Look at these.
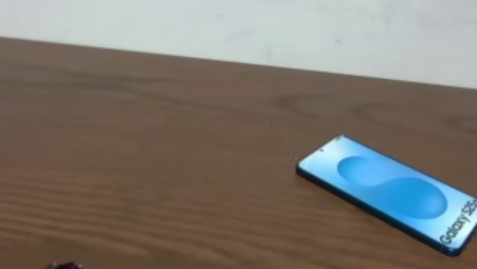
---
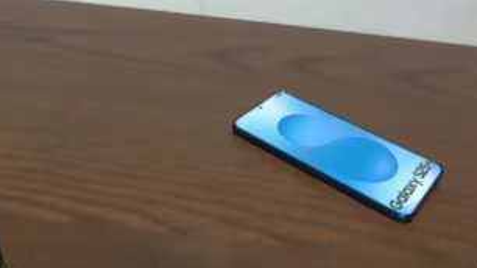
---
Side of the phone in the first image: right.
